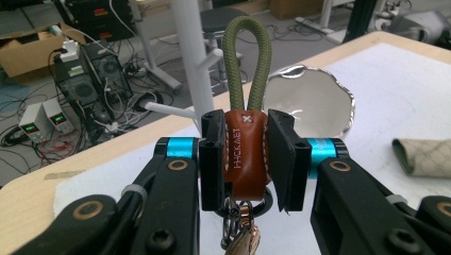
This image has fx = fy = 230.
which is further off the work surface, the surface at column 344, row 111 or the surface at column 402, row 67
the surface at column 344, row 111
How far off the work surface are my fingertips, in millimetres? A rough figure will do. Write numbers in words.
two hundred seven millimetres
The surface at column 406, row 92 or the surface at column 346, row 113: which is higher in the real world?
the surface at column 346, row 113
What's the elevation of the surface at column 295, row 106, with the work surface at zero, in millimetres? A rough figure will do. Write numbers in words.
fifty-eight millimetres
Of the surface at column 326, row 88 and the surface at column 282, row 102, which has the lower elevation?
the surface at column 282, row 102
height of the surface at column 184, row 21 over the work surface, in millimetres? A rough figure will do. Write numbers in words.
two hundred thirty-five millimetres
